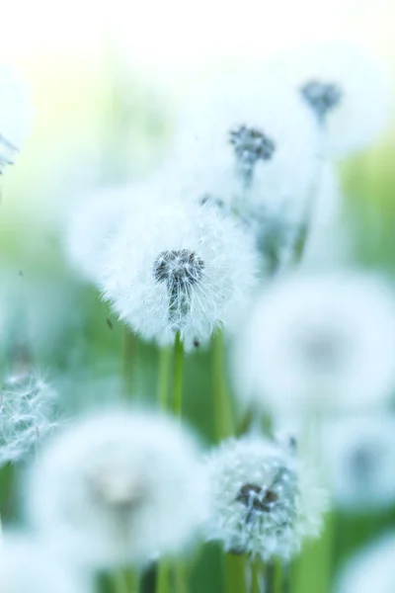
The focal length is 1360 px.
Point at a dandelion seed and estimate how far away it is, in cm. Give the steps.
Position in the image: (118, 489)
Opposite edges: (27, 503), (202, 475)
Apparent size = sqrt((202 - 27)^2 + (503 - 475)^2) = 177 px
Actual size: about 4.9 cm
Depth = focal length * actual size / apparent size = 1360 * 4.9 / 177 = 37.6 cm
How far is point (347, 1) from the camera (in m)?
0.490
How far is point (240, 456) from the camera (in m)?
0.374
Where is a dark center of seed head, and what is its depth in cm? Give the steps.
Position in the image: (178, 268)
Opposite edges: (154, 268), (203, 268)
Apparent size = 203 - 154 = 49 px
Actual size: about 1.3 cm
Depth = focal length * actual size / apparent size = 1360 * 1.3 / 49 = 36.1 cm
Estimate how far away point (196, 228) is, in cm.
35.6
